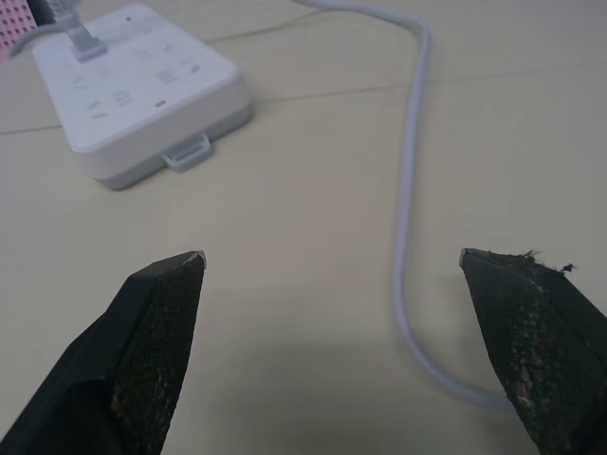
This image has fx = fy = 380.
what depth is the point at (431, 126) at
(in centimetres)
17.3
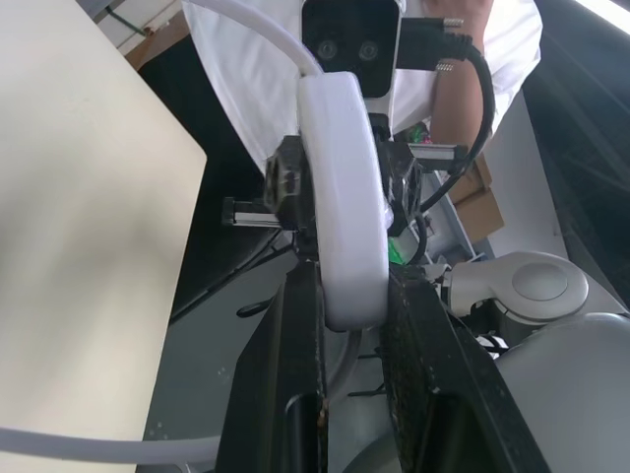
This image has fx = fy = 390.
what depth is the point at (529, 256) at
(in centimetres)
34.3
